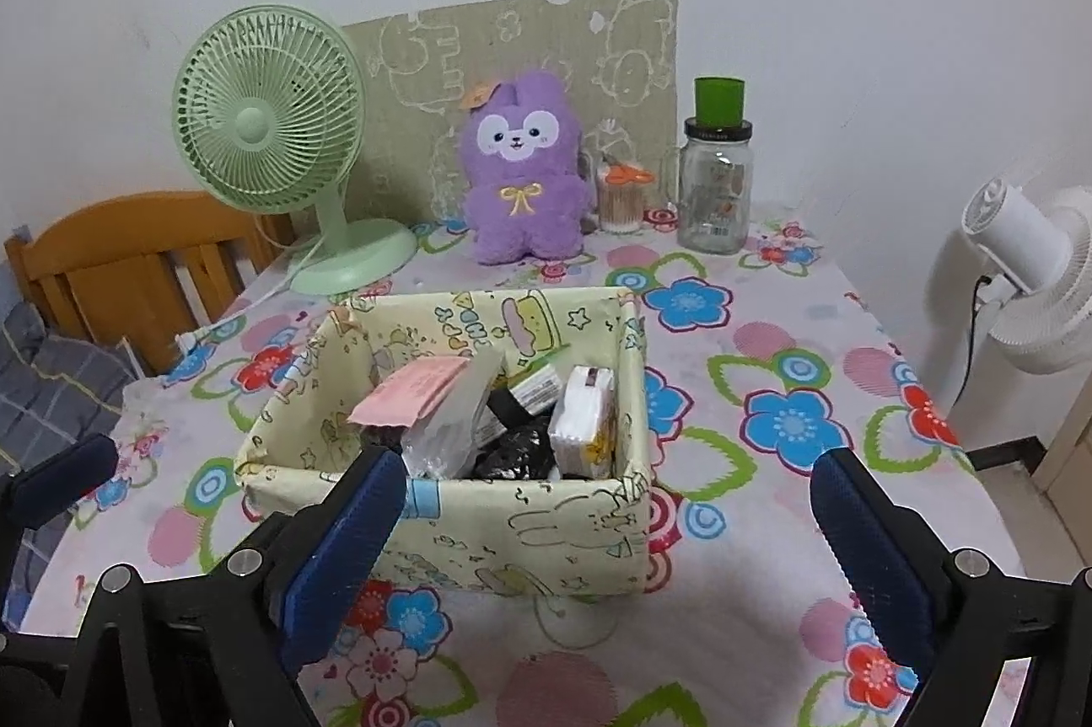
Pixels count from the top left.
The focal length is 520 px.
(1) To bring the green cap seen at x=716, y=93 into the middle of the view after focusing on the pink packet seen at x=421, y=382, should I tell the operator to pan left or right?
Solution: right
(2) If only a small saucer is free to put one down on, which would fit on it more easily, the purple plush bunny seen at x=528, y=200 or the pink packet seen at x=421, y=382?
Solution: the pink packet
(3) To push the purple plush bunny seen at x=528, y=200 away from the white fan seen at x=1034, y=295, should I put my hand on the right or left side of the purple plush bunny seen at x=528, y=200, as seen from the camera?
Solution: right
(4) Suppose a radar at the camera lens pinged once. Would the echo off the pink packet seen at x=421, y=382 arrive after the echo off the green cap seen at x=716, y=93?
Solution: no
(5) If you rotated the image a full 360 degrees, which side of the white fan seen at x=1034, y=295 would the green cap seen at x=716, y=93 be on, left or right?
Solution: left
